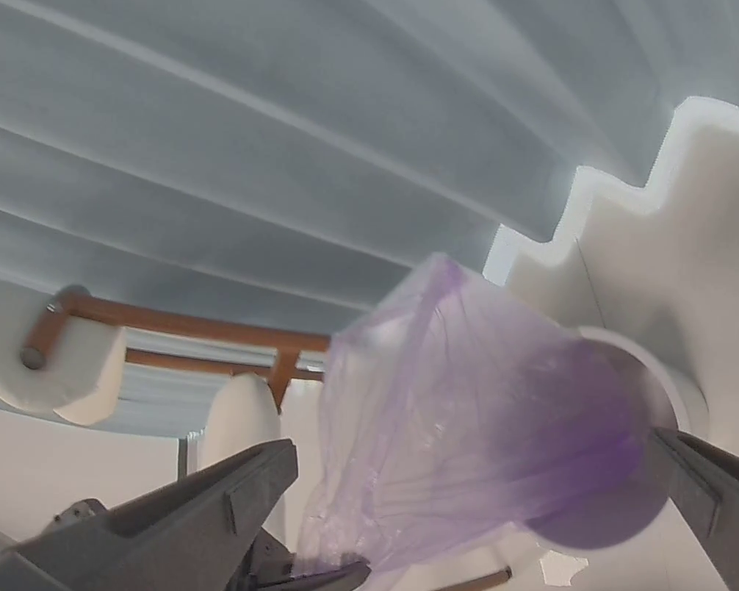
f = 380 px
For pixel (x=610, y=68) versus pixel (x=577, y=303), the deeper object is pixel (x=577, y=303).
Looking at pixel (x=483, y=208) and pixel (x=174, y=115), the camera sits closer to pixel (x=174, y=115).
From where the picture was taken, pixel (x=350, y=223) is about 61 cm away.
The estimated depth of pixel (x=419, y=170) from the camera is 46 cm.
In the real scene, pixel (x=610, y=68) and pixel (x=577, y=303) are separated by 39 cm, point to point.
